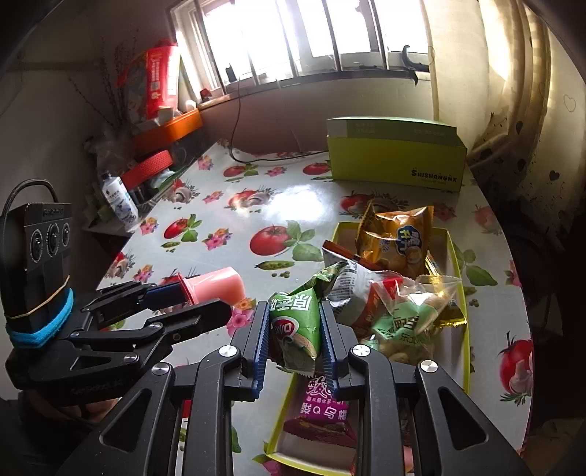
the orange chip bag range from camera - 0.220m.
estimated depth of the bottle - 0.490m.
